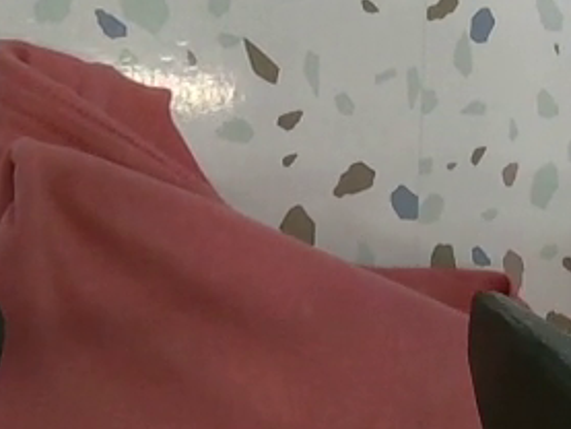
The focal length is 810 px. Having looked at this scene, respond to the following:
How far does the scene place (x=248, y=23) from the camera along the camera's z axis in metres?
0.266

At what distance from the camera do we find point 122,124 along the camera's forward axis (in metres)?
0.233

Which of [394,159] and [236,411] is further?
[394,159]

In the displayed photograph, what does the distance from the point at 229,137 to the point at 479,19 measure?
0.124 m

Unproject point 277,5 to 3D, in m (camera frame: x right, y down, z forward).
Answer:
(-0.003, -0.072, 0.271)

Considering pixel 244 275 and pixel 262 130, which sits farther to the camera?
pixel 262 130

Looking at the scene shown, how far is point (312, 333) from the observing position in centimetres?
25.1

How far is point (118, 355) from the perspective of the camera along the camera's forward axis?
0.231 m

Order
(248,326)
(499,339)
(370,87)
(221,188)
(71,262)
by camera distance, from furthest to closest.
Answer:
(370,87), (221,188), (248,326), (71,262), (499,339)

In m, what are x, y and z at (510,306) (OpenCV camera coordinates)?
(0.037, 0.015, 0.134)

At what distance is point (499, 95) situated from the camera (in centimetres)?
33.2

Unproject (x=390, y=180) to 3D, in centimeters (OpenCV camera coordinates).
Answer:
(3.9, -1.3, 30.4)

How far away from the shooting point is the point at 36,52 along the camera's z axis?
0.731 ft

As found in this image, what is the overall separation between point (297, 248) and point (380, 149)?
0.228ft

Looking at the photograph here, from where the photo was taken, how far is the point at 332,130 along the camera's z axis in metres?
0.288

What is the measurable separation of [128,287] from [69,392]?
1.31 inches

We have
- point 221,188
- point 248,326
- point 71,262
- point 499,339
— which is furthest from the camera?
point 221,188

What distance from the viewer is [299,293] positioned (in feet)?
0.813

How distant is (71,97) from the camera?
0.223 m

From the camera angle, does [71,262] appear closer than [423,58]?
Yes

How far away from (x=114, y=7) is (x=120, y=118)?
0.036 meters

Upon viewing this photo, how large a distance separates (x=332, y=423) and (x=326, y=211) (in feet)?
0.242

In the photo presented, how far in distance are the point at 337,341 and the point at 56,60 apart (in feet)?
0.394
